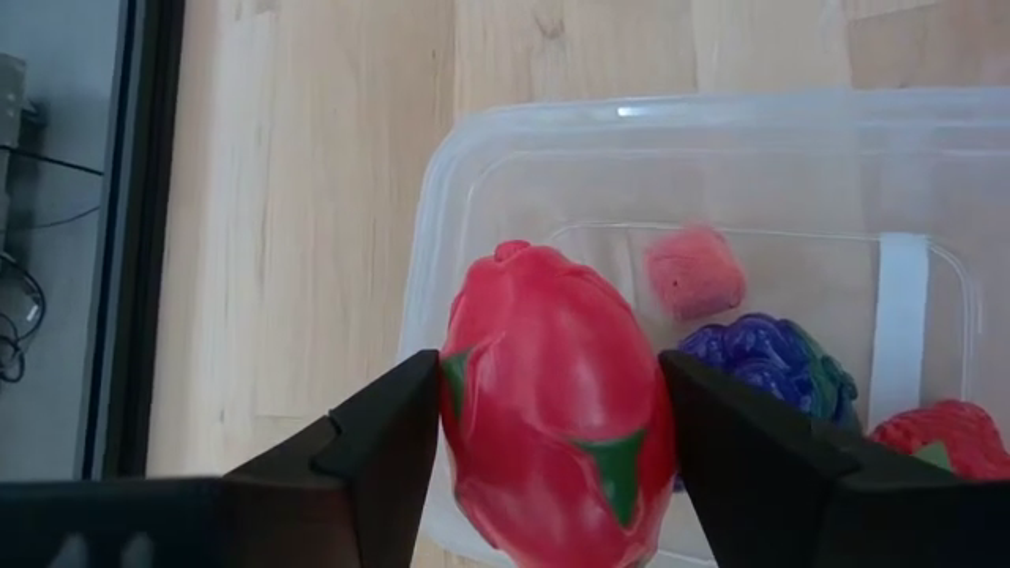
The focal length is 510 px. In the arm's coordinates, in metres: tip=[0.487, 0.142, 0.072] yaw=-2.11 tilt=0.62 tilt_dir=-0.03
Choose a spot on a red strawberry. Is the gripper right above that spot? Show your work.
Red strawberry: pixel (952, 423)
Going straight down, the gripper lands at: (556, 378)
Gap right in the image: about 0.087 m
Gap up in the image: about -0.011 m
Image right, in the arm's axes = (cos(yaw), sin(yaw)) = (cos(-2.11), sin(-2.11)) = (-0.513, -0.858)
Image up, in the arm's axes = (-sin(yaw), cos(yaw)) = (0.858, -0.513)
Move = gap right * image right + gap up * image up = 0.087 * (-0.513, -0.858) + (-0.011) * (0.858, -0.513) = (-0.054, -0.069) m
New position = tip + move = (0.487, 0.142) + (-0.054, -0.069) = (0.433, 0.073) m
Length of the move = sqrt((-0.054)^2 + (-0.069)^2) = 0.088 m
Lined up (within 0.02 m)? 0.088 >= 0.02, so no
